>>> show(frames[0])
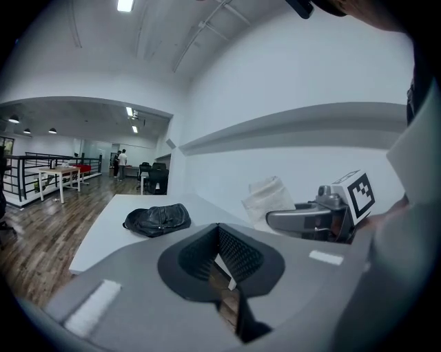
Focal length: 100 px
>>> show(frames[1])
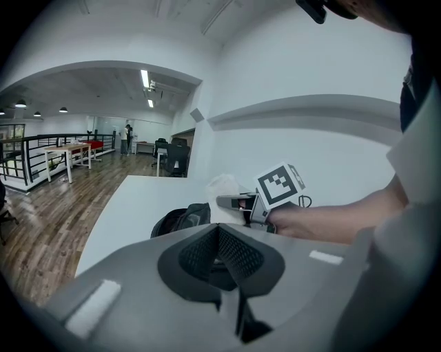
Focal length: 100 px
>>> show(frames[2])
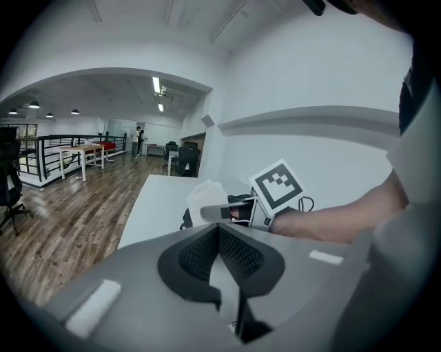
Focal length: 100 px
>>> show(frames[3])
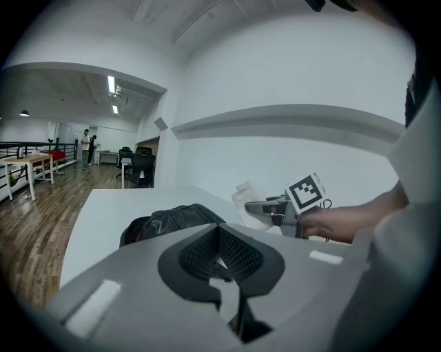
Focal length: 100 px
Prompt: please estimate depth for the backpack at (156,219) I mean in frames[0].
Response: I'd say 51.6 cm.

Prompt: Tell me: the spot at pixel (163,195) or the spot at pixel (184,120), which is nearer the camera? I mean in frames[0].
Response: the spot at pixel (163,195)

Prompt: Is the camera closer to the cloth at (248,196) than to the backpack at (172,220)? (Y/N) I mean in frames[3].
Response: Y

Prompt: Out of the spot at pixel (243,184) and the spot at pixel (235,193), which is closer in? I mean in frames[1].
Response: Should be the spot at pixel (235,193).

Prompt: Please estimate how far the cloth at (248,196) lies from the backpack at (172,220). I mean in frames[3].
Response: Close to 30.3 cm.

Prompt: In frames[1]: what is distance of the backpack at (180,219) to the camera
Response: Roughly 32.7 cm.

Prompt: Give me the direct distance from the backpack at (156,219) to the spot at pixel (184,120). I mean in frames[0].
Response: Close to 176.6 cm.

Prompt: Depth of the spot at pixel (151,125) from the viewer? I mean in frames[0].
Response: Looks like 462.6 cm.

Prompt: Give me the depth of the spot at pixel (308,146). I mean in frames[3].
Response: The depth is 51.6 cm.

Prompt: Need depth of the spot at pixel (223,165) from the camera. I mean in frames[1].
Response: About 131.7 cm.

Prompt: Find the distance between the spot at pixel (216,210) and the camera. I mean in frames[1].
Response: The spot at pixel (216,210) sits about 26.5 cm away.

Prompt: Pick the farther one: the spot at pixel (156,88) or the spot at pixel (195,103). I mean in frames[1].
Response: The farther one is the spot at pixel (156,88).

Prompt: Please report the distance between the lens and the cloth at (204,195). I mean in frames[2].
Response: Depth: 22.4 cm.

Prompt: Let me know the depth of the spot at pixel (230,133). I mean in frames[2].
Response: Depth: 152.9 cm.

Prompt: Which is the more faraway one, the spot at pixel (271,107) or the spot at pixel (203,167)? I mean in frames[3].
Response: That would be the spot at pixel (203,167).

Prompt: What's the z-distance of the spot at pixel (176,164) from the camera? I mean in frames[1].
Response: About 221.9 cm from the camera.

